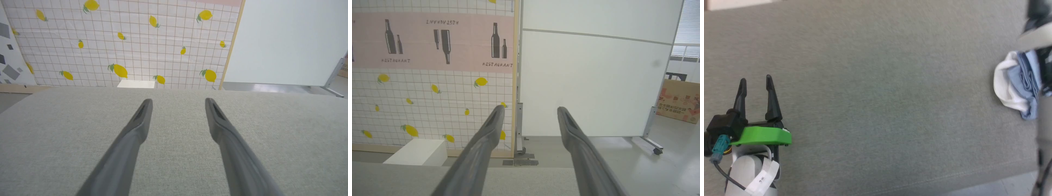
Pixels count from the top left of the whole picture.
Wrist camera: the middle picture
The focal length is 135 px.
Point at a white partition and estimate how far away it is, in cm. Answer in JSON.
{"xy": [591, 81], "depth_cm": 103.2}
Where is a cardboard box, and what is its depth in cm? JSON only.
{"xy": [679, 100], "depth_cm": 159.3}
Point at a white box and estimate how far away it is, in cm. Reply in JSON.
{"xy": [417, 152], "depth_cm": 78.4}
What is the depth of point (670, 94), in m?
1.67
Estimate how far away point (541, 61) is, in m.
0.98
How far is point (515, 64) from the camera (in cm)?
80.3
